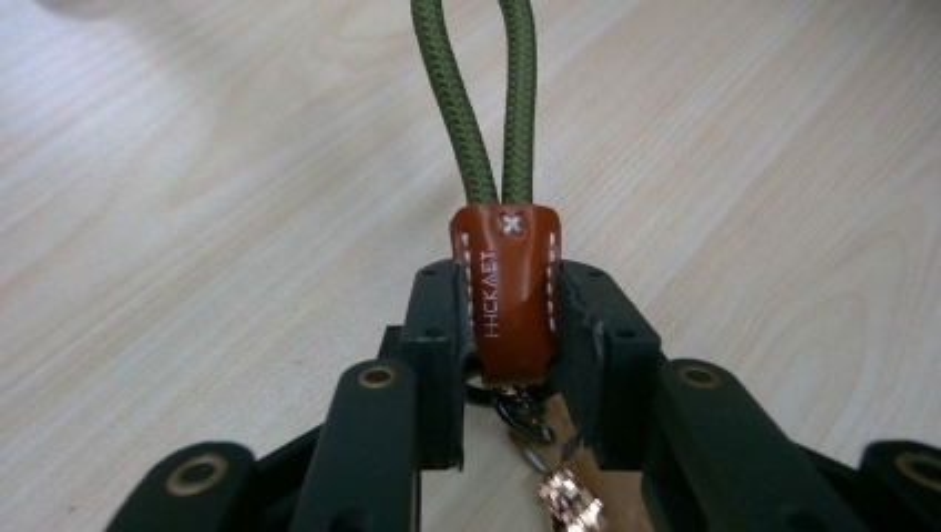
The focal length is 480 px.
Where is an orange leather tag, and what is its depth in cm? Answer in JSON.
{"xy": [504, 233], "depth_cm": 9.8}
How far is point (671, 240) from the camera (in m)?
0.157
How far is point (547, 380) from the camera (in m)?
0.100
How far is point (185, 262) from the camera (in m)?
0.147
